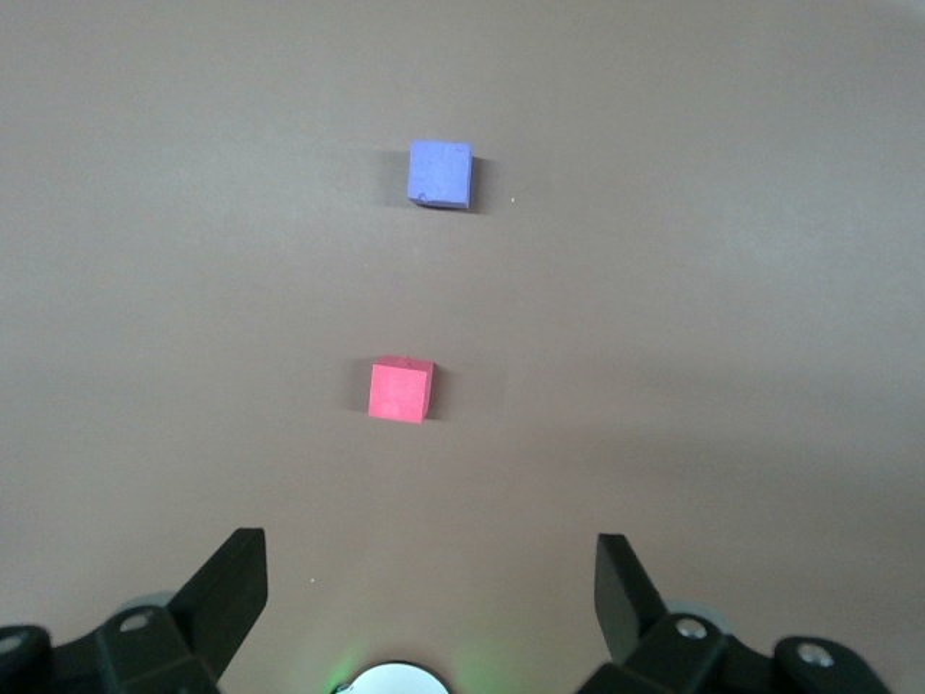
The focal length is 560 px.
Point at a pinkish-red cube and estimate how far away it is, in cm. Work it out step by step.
Position in the image: (401, 391)
Edge pixels: (370, 384), (430, 393)
Apparent span = sqrt((430 - 370)**2 + (393 - 384)**2) = 61 px
Physical span ~ 6.6 cm
Depth = focal length * physical span / apparent span = 560 * 6.6 / 61 = 60.6 cm
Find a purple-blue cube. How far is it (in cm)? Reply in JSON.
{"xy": [440, 175], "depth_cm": 57.4}
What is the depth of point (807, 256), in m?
0.623
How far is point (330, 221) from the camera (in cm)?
64.3
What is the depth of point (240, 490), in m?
0.701
